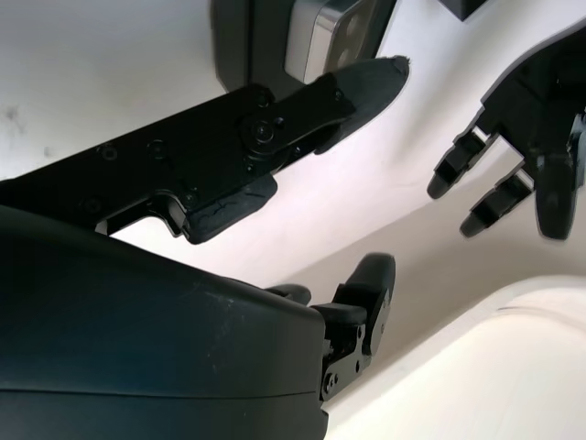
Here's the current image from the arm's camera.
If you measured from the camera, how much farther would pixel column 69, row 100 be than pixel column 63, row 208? Something like 113 mm.
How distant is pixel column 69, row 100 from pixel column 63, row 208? Around 146 mm, point to point.
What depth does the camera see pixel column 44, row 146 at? About 194 mm.
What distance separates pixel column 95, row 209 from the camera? I'd say 69 mm.
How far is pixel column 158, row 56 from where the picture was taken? Pixel column 158, row 56 sits about 185 mm away.
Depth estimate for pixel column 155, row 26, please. Depth: 170 mm.
